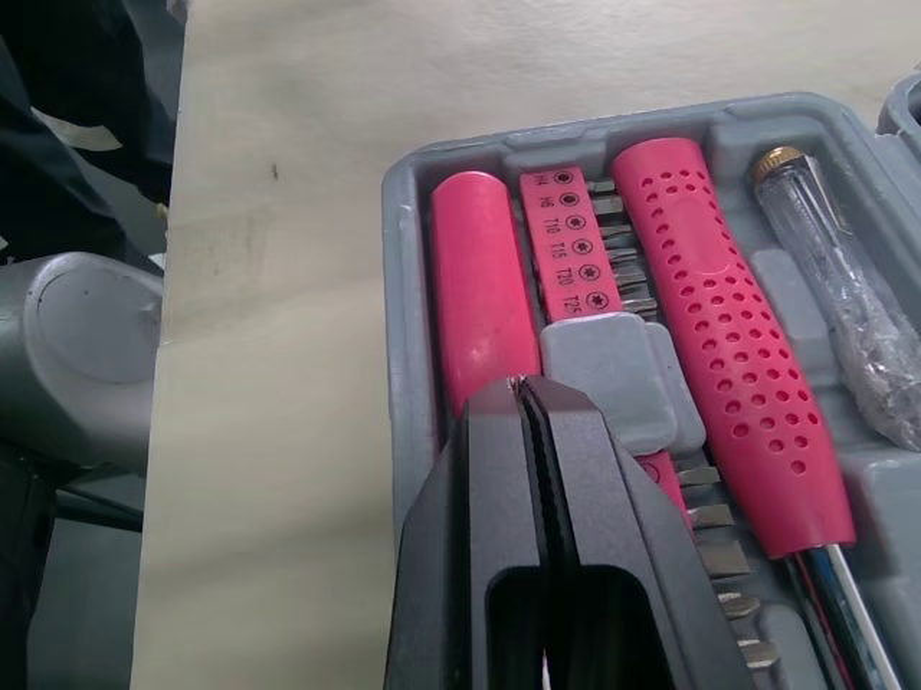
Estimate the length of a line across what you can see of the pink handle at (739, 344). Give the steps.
True size ≈ 2.2 cm
Endpoints: (684, 369), (780, 327)
Size in pixels = √((780 - 684)² + (369 - 327)²) = 105 px
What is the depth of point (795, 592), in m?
0.098
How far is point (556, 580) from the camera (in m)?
0.060
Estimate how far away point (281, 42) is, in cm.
21.8
